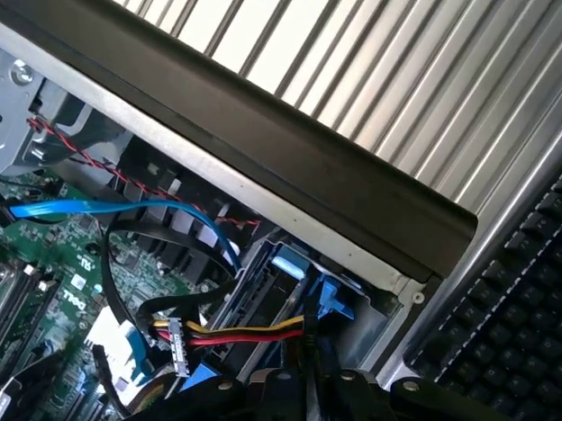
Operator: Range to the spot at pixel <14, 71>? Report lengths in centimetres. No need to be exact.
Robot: Depth: 25 centimetres.
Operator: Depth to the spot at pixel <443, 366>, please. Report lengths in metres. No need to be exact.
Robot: 0.29 metres from the camera.
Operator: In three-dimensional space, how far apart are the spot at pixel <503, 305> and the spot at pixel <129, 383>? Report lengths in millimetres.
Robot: Estimated: 337 millimetres.
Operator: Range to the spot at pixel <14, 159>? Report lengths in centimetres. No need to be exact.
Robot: That's 25 centimetres.
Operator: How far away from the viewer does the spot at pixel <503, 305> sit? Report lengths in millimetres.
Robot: It's roughly 276 millimetres from the lens.
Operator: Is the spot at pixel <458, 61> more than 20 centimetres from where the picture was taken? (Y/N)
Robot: Y
